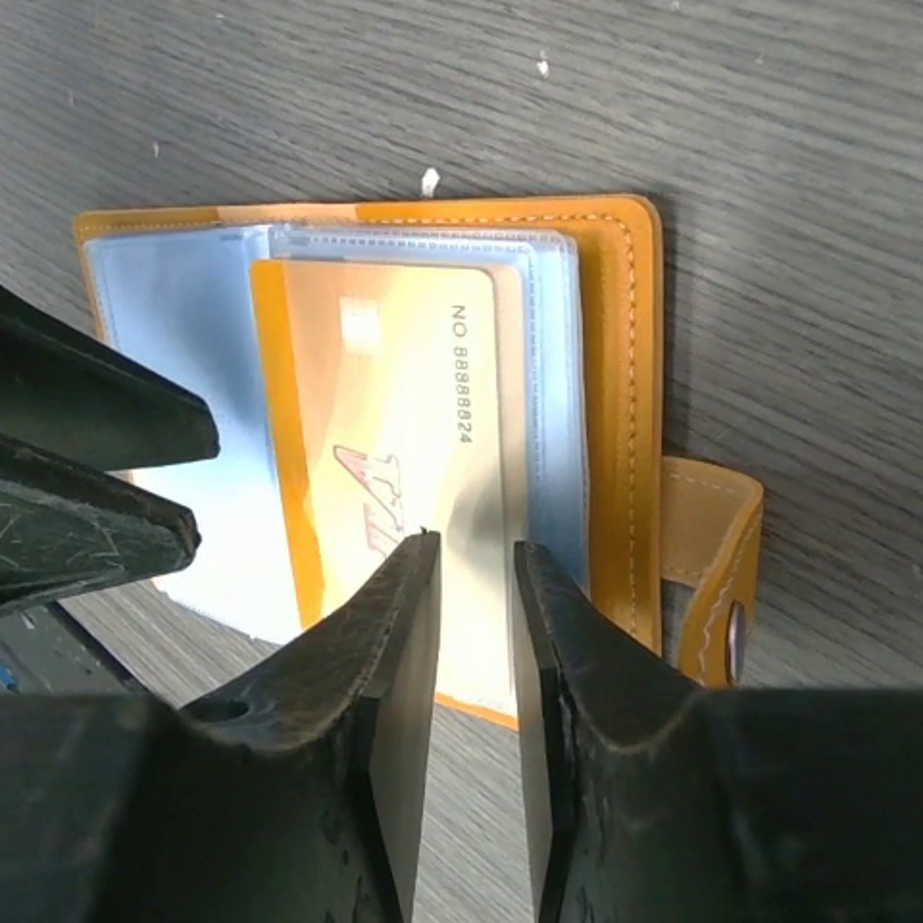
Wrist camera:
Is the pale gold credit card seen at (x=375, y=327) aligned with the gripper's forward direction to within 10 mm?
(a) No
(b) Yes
a
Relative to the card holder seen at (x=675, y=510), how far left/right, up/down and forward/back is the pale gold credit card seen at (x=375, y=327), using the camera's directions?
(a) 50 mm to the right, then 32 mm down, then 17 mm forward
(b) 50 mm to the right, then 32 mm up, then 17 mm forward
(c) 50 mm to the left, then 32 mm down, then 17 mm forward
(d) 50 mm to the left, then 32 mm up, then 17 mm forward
d
